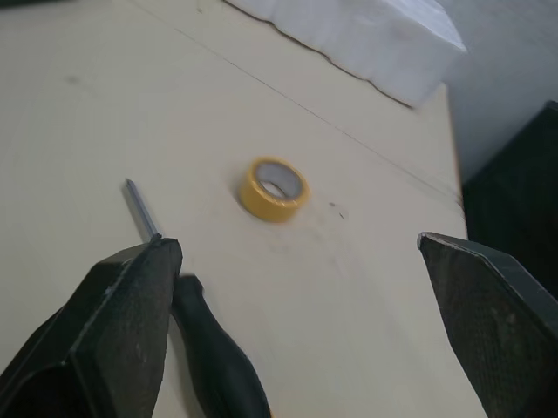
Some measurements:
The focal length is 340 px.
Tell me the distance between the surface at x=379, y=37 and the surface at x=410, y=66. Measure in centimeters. roughly 5.6 cm
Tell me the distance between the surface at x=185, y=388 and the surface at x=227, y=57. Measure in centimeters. roughly 31.1 cm
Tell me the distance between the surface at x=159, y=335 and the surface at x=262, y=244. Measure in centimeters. roughly 13.7 cm
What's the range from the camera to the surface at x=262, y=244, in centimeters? roughly 21.5 cm
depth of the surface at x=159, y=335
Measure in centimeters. roughly 8.0 cm
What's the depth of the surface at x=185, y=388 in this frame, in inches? roughly 5.7 in
